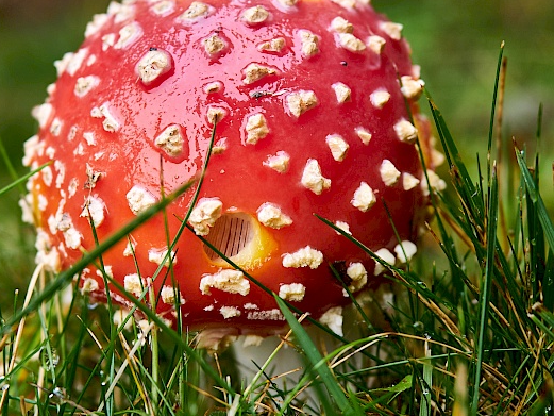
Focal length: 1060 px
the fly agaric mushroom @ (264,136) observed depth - 17.6 cm
